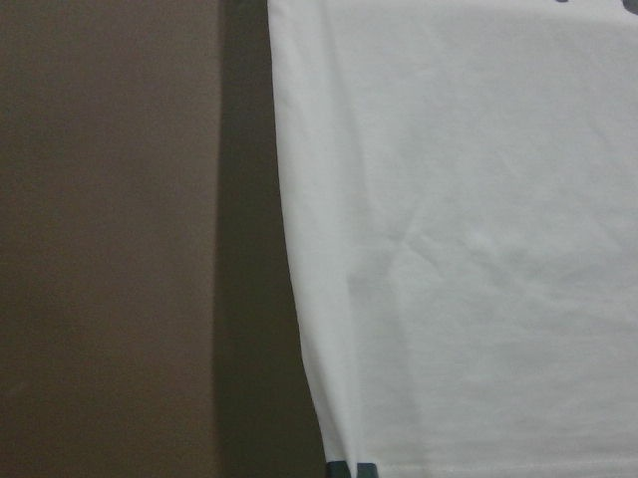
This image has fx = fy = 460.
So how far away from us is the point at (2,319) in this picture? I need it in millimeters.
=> I'd estimate 183 mm.
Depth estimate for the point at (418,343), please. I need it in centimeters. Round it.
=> The depth is 21 cm.
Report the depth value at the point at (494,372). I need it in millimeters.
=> I'd say 219 mm.
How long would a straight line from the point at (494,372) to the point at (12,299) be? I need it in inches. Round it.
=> My estimate is 8 in.
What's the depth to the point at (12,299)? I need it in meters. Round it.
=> Estimated at 0.18 m.
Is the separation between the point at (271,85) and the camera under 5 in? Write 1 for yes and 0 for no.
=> 0
